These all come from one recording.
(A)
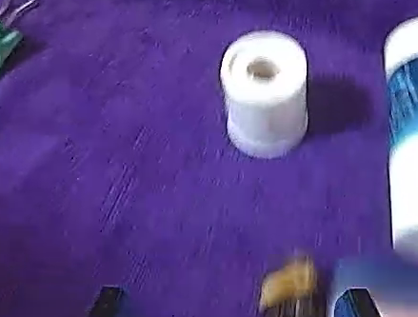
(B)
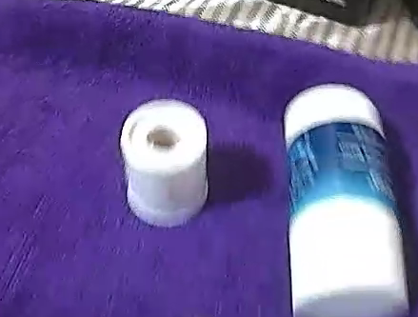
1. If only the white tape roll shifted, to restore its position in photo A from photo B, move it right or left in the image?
right
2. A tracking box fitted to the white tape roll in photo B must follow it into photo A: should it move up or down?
up
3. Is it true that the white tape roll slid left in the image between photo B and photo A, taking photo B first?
no
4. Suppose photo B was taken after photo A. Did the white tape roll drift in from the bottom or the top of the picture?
the top
